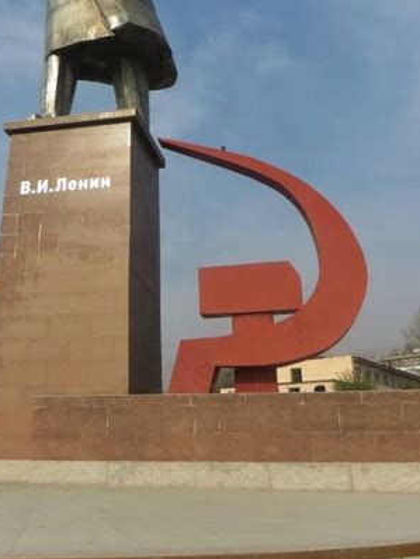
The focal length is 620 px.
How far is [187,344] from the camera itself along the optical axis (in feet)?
33.4

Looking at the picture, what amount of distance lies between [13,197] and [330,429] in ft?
21.4

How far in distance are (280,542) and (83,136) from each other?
7964mm

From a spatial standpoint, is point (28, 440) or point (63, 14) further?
point (63, 14)

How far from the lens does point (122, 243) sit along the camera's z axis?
10079 millimetres

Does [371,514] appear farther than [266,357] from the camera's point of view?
No

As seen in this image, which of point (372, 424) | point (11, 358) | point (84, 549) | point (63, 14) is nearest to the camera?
point (84, 549)

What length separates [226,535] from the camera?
5.14m

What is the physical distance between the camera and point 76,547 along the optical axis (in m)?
4.68

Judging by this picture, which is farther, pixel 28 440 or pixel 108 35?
pixel 108 35

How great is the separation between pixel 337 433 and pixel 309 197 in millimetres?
4088

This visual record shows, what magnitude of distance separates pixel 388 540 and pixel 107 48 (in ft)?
33.5

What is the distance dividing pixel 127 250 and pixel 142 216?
1265 mm

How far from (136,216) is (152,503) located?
517 cm

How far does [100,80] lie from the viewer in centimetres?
1302

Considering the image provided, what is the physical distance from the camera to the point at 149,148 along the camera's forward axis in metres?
11.9

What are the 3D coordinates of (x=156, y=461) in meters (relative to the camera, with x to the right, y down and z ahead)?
(-0.72, 2.39, 8.39)

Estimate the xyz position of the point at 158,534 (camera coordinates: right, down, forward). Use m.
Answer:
(-0.43, 2.04, 5.18)

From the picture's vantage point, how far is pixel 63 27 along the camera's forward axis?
11605mm

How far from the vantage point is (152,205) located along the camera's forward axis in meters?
11.9

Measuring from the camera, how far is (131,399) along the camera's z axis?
8633 millimetres

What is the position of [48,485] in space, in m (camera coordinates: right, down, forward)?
(-2.22, 2.80, 8.62)

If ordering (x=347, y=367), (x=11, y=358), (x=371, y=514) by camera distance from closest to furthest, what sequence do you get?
(x=371, y=514) → (x=11, y=358) → (x=347, y=367)
